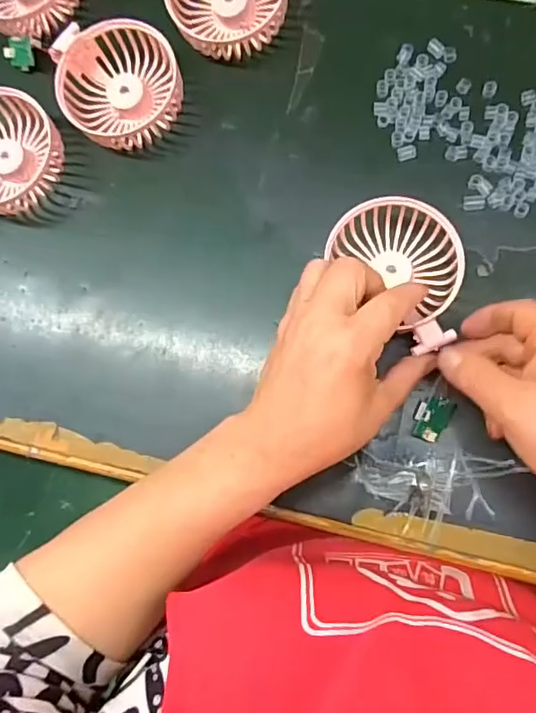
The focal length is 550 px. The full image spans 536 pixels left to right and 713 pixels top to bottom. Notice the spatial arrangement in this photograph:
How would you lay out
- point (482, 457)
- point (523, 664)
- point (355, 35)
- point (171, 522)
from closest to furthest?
1. point (523, 664)
2. point (171, 522)
3. point (482, 457)
4. point (355, 35)

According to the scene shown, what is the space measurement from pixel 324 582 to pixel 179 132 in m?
0.334

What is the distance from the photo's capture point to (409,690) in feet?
0.777

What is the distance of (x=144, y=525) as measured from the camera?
12.55 inches

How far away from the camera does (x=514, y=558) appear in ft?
1.129

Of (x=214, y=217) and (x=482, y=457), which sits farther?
(x=214, y=217)

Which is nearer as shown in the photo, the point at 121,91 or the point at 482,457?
the point at 482,457

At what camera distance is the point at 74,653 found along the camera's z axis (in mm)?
296

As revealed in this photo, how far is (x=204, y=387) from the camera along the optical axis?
400 millimetres

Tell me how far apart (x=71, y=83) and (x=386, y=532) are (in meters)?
0.395

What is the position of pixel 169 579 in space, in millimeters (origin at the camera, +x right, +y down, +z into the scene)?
(-56, 129, 316)

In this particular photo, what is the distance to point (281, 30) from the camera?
0.418 metres

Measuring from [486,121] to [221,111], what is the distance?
19.4 centimetres

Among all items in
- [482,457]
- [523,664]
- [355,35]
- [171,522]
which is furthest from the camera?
[355,35]

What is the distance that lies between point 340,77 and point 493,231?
160mm

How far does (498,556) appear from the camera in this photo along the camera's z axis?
0.346 meters

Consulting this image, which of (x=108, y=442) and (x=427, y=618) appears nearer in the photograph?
(x=427, y=618)

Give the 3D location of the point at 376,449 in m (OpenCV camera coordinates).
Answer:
(0.075, 0.064, 0.372)

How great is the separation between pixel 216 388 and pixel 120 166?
186mm

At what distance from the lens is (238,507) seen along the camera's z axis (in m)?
0.319

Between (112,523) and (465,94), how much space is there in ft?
1.225

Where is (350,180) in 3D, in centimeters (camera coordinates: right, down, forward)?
(6.1, -12.8, 39.9)

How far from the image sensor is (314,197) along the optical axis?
0.402m
